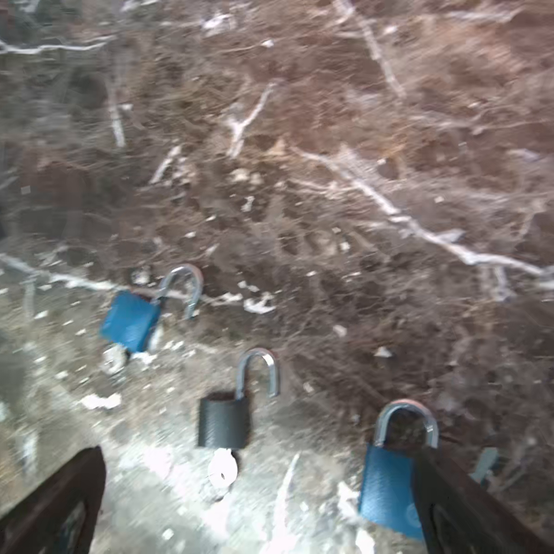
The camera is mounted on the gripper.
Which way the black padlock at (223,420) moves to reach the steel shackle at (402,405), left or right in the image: right.
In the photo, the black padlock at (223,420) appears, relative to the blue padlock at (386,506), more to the left.
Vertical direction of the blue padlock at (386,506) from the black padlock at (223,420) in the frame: down
